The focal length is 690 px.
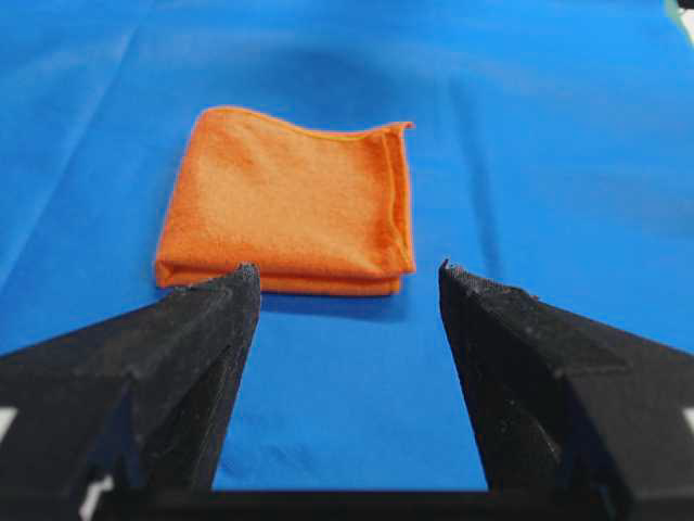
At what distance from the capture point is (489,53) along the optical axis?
2.049 ft

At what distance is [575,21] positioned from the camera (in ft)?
2.24

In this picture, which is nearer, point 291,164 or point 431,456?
point 431,456

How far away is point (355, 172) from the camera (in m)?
0.47

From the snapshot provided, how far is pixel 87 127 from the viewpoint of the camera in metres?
0.50

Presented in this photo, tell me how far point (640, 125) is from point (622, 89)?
53 mm

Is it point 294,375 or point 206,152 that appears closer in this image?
point 294,375

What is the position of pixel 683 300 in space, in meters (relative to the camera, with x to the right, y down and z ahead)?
(0.215, 0.027, 0.423)

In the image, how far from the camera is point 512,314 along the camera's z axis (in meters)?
0.11

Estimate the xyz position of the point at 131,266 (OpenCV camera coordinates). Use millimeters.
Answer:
(-121, 6, 410)

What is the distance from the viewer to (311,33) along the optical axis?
2.069 feet

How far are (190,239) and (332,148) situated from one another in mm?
135

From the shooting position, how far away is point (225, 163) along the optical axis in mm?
450

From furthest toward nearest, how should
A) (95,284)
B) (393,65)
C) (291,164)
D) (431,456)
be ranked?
(393,65) > (291,164) > (95,284) > (431,456)

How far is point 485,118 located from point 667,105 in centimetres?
16.5

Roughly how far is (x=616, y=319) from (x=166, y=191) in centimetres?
29.5

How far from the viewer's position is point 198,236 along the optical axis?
0.40 metres

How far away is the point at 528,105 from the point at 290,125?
8.21 inches

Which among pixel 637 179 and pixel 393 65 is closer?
pixel 637 179

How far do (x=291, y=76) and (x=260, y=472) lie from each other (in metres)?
0.35

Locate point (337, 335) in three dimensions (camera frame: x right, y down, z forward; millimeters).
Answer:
(2, 44, 385)

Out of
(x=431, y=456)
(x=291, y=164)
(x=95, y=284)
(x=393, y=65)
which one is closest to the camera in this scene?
(x=431, y=456)

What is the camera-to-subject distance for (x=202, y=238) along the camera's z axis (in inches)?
15.72
